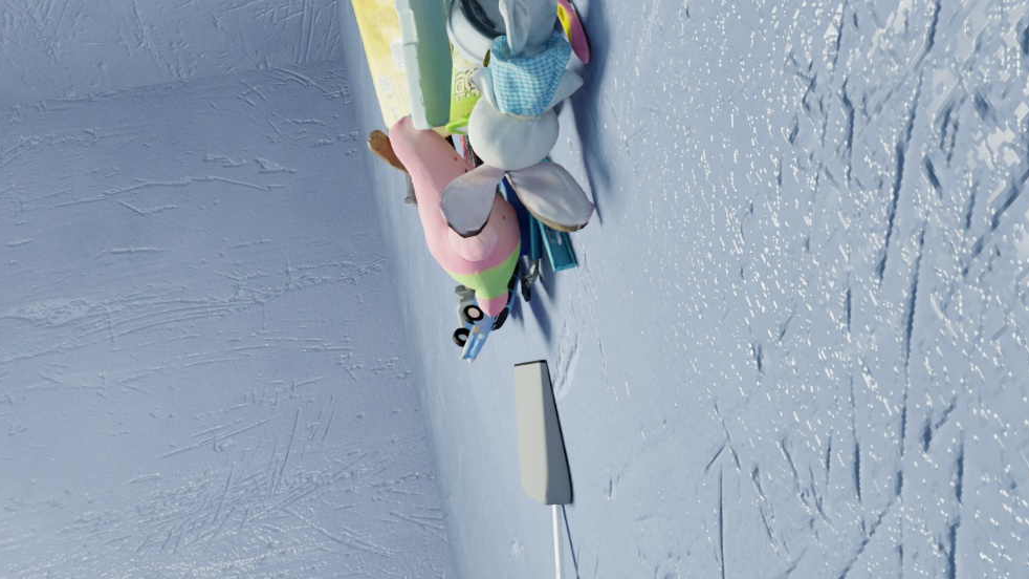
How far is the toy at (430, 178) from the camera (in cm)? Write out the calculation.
Edge pixels: (387, 133), (515, 266)
Real size ≈ 19.2 cm
Apparent size = √((515 - 387)² + (266 - 133)²) = 185 px
Focal length ≈ 960 px
Depth = focal length · real size / apparent size = 960 · 19.2 / 185 = 99.6 cm
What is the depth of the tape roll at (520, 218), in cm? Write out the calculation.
Edge pixels: (504, 177), (529, 254)
Real size ≈ 9.2 cm
Apparent size = √((529 - 504)² + (254 - 177)²) = 81 px
Depth = focal length · real size / apparent size = 960 · 9.2 / 81 = 109.0 cm
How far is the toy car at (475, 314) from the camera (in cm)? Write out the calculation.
Edge pixels: (516, 267), (461, 358)
Real size ≈ 12.2 cm
Apparent size = √((516 - 461)² + (358 - 267)²) = 106 px
Depth = focal length · real size / apparent size = 960 · 12.2 / 106 = 110.5 cm
